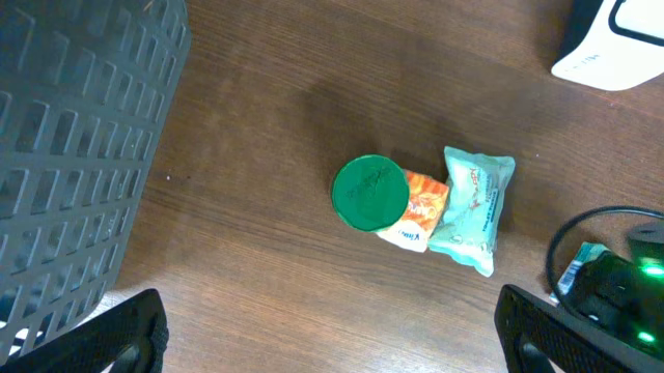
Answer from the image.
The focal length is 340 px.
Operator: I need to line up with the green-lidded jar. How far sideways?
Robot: It comes to 3.1 cm right.
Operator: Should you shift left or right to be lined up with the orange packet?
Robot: I'd say right.
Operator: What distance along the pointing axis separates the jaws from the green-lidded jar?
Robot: The green-lidded jar: 18.6 cm.
